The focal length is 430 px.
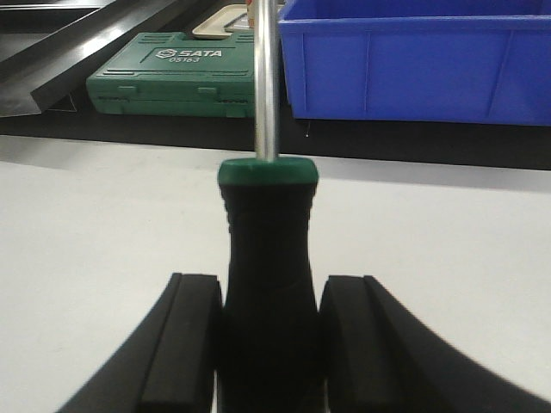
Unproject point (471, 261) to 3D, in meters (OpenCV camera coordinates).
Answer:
(0.240, 0.083, 0.524)

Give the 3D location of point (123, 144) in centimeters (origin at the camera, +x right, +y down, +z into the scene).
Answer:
(-29.0, -9.3, 82.3)

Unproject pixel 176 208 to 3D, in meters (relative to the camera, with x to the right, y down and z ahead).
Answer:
(-0.150, 0.024, 0.656)

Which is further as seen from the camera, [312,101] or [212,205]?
[312,101]

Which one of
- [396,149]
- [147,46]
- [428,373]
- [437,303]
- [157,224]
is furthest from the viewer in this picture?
[147,46]

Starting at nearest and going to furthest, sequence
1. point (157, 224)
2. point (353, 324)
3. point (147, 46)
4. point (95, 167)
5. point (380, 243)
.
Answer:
point (353, 324)
point (380, 243)
point (157, 224)
point (95, 167)
point (147, 46)

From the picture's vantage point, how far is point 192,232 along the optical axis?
2.000 ft

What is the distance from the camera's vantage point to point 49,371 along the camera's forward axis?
455 millimetres

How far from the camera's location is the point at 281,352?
0.100 metres

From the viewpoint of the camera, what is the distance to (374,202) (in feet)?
2.051

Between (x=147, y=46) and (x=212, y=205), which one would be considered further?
(x=147, y=46)

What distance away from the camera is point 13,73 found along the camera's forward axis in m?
1.021

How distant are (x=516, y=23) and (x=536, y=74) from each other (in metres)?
0.091

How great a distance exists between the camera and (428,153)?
0.687 metres

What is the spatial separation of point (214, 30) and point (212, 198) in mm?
662

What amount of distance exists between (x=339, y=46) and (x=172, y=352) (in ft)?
2.103

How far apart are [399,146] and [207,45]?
0.449 meters

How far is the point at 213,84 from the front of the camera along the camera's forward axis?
0.750 meters

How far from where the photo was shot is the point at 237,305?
10.1cm

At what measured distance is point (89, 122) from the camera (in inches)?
33.35

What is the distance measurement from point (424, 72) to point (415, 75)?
0.013 metres

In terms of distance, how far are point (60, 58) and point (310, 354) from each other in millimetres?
1163
